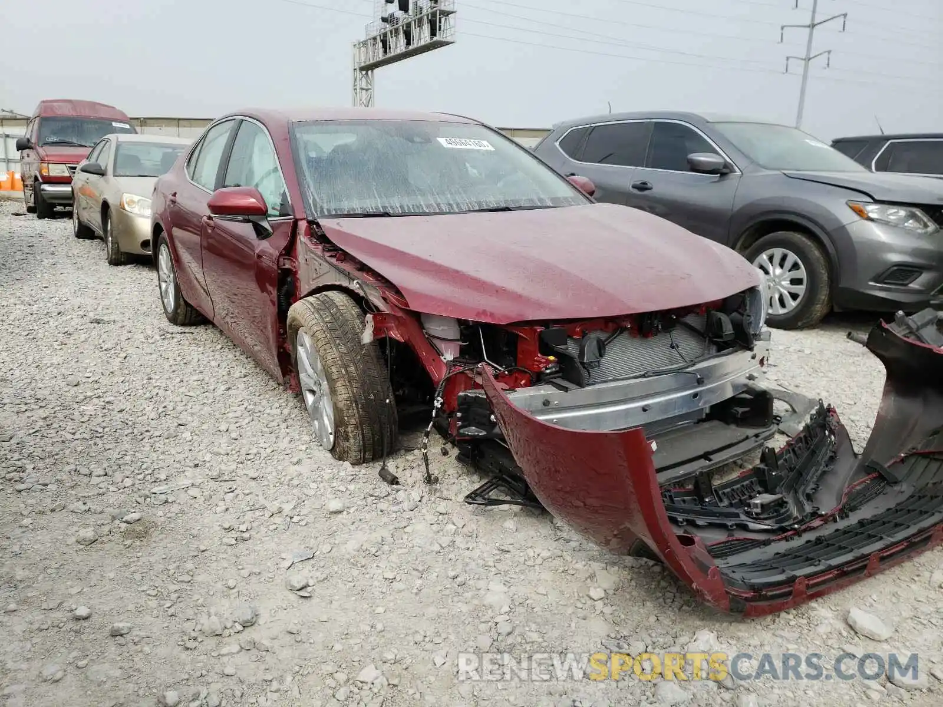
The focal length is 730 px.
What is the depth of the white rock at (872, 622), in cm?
229.9
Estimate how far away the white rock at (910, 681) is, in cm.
210.0
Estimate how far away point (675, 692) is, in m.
2.053
